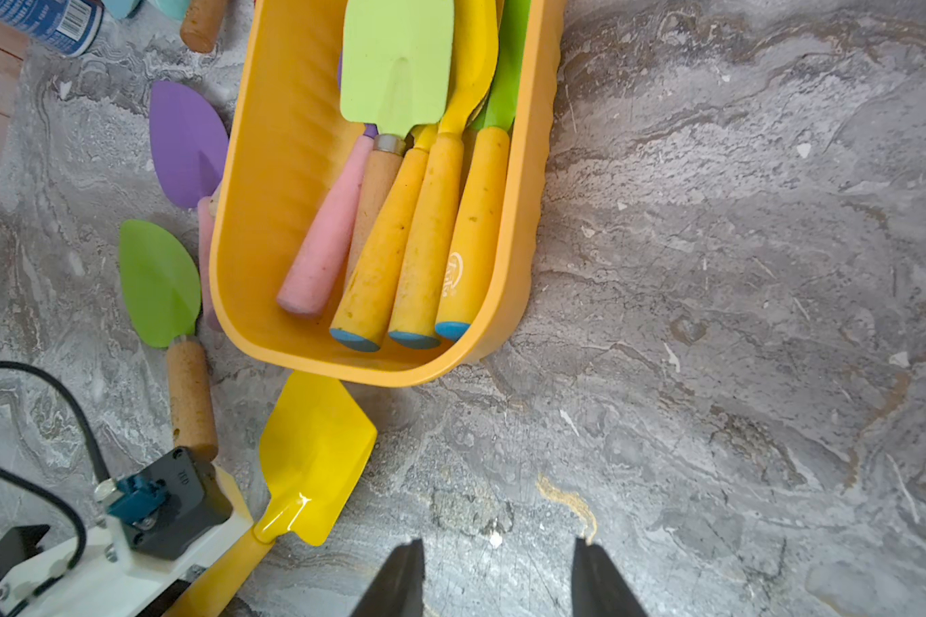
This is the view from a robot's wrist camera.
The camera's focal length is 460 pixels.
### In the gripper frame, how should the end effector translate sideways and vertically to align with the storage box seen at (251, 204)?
In the tool frame, pointing the fingers straight at the storage box seen at (251, 204) calls for a shift of 13.4 centimeters to the left and 2.7 centimeters up.

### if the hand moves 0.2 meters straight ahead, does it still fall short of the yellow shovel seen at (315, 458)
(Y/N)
N

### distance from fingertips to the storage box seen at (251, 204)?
About 22.2 centimeters from the storage box seen at (251, 204).

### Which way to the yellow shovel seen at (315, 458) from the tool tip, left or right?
The yellow shovel seen at (315, 458)? left.

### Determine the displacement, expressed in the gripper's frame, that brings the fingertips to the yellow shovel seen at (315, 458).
In the gripper frame, the offset from the fingertips to the yellow shovel seen at (315, 458) is 10.2 centimeters to the left, 8.9 centimeters down and 12.3 centimeters forward.

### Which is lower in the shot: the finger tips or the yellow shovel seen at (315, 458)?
The finger tips are lower in the shot.

